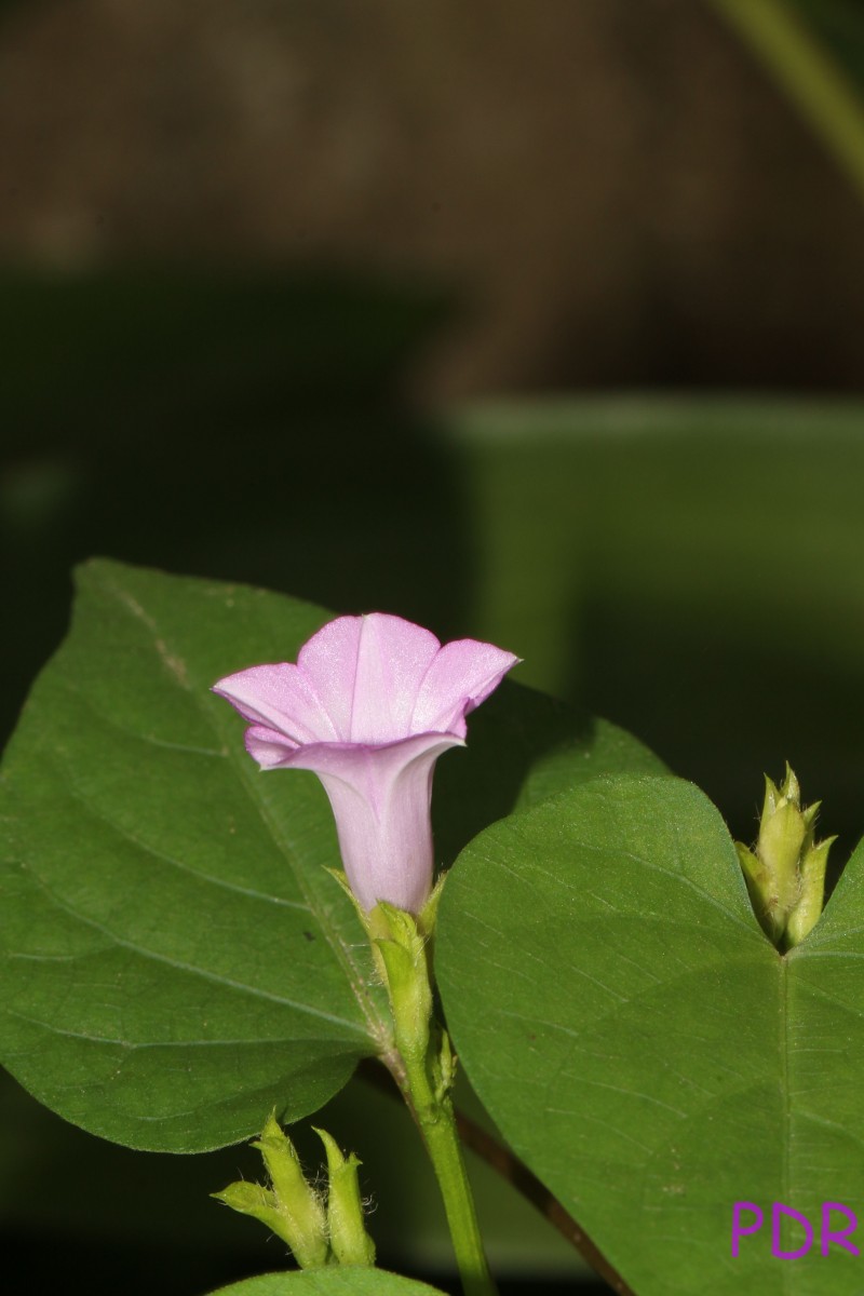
What's the actual width across the flower tube?
[A] 2.8 centimetres [B] 1.8 centimetres
-> B
How much distance separates the camera from the flower tube?
[A] 14.8 centimetres [B] 6.7 centimetres
-> A
How wide does the flower bud at [785, 864] measure?
-> 0.5 centimetres
The flower bud at [785, 864]: how long?
-> 1.1 centimetres
